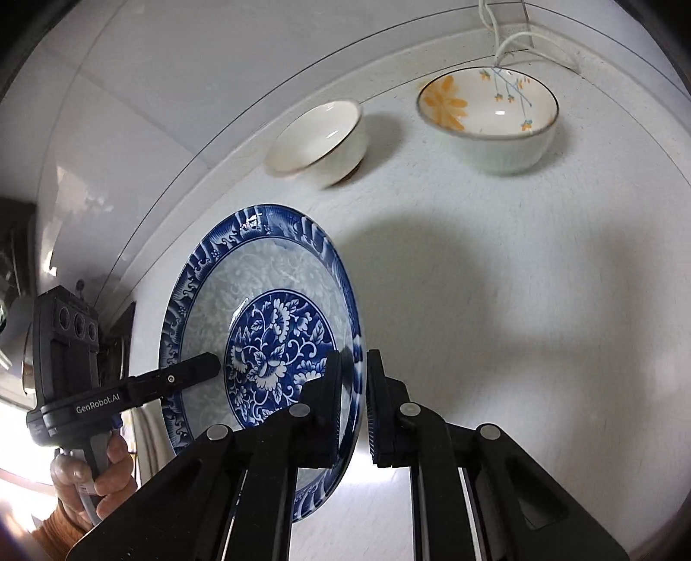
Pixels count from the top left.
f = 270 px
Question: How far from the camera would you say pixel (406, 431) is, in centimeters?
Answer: 7.0 cm

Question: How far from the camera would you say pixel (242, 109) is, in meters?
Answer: 0.358 m

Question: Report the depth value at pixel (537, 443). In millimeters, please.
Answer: 130 mm

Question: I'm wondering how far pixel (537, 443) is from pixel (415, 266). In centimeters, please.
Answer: 19.0 cm

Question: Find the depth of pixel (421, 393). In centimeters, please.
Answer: 19.3 cm

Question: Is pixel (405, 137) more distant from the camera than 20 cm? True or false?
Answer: true

